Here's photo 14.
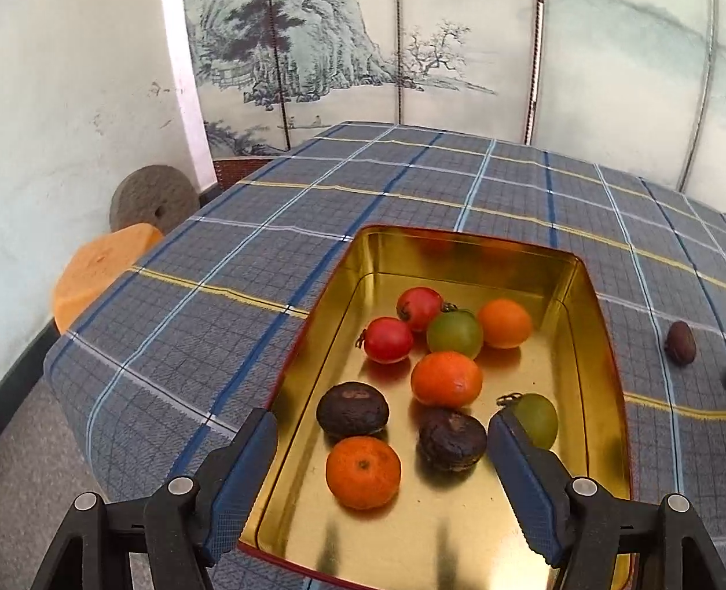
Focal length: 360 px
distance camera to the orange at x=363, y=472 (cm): 14.9
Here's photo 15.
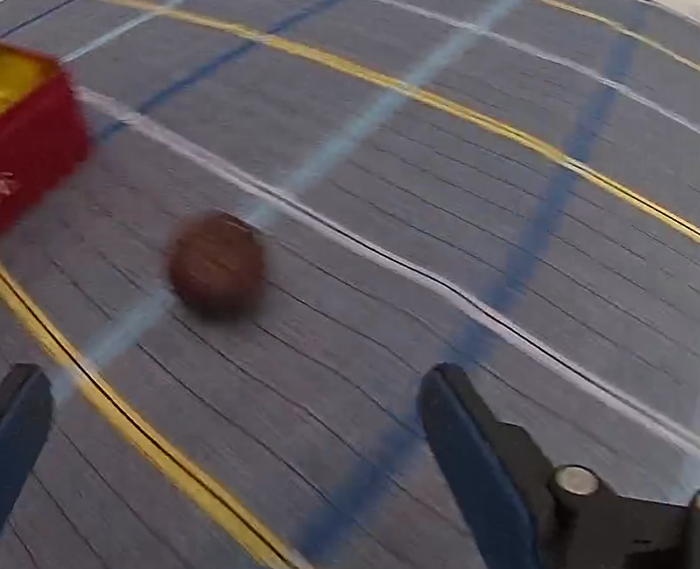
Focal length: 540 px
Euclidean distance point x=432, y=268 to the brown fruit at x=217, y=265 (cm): 8.3
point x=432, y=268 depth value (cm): 20.9
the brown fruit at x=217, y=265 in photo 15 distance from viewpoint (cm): 17.7
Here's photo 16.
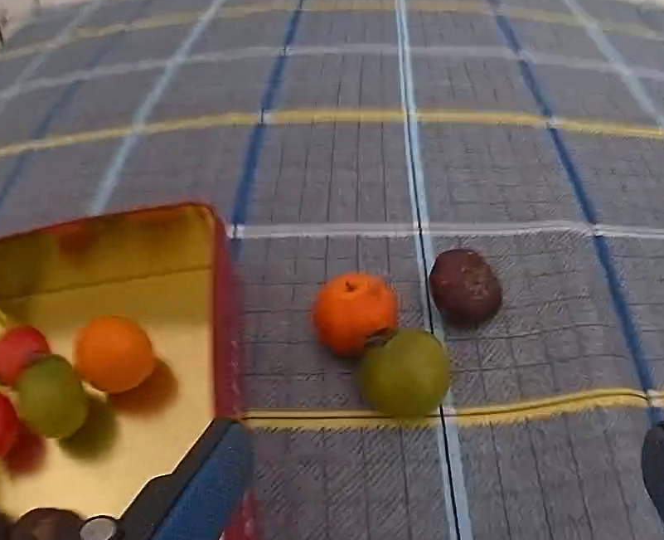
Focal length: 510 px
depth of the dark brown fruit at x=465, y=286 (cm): 22.4
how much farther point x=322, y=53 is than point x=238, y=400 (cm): 20.7
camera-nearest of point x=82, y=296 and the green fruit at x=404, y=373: green fruit at x=404, y=373
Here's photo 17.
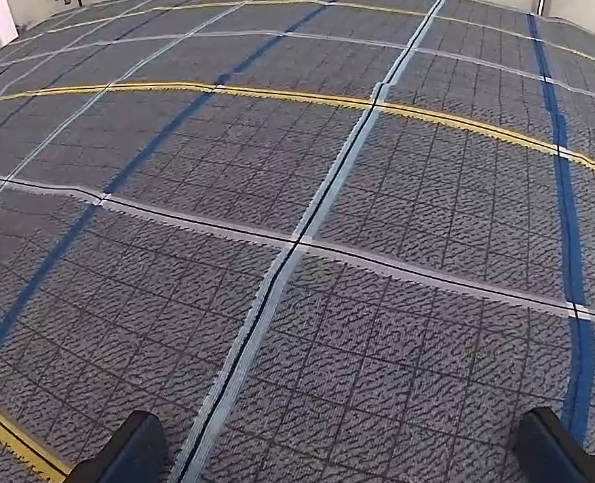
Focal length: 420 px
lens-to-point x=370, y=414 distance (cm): 10.8
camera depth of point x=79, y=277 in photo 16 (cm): 26.0
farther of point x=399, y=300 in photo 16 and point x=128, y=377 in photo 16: point x=399, y=300 in photo 16
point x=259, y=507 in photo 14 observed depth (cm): 16.0
